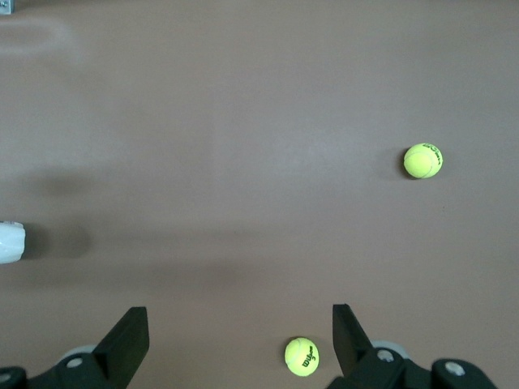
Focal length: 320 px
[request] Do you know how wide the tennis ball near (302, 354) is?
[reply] Looks like 0.065 m.
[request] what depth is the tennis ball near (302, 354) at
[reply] Approximately 0.607 m.
